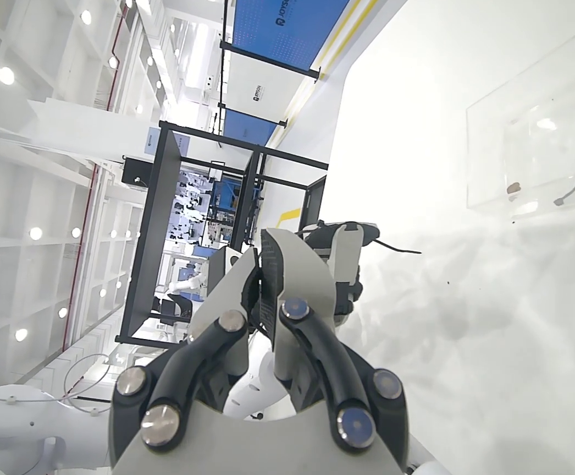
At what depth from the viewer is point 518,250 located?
21.7 cm

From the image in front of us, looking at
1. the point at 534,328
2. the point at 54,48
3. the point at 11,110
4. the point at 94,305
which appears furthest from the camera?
the point at 94,305

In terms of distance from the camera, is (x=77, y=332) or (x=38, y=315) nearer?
(x=38, y=315)

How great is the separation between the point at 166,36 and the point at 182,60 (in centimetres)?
62.4

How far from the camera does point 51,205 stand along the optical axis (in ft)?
10.68

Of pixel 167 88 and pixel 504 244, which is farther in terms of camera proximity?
pixel 167 88

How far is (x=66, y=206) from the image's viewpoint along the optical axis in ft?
11.67

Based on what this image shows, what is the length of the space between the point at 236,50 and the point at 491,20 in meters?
2.97

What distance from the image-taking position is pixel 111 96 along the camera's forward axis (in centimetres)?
372.9

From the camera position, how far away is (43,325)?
3458mm

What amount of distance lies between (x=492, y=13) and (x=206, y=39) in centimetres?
584.2

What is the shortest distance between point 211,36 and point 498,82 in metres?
5.85

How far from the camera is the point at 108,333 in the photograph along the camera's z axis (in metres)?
4.67

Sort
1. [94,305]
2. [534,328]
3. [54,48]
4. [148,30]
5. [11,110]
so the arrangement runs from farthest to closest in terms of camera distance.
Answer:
[94,305]
[148,30]
[54,48]
[11,110]
[534,328]

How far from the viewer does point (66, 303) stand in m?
3.95

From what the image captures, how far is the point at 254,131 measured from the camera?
4.22 meters

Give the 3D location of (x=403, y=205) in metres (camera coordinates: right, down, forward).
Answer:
(0.152, -0.037, 0.363)

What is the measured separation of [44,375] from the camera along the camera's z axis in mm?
3287

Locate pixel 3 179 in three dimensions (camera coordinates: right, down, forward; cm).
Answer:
(-301.0, -60.8, 242.6)

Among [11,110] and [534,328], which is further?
[11,110]

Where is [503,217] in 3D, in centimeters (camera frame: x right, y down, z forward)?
(18.6, -1.5, 23.3)

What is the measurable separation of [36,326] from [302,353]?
4941mm

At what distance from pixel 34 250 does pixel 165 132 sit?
3669mm
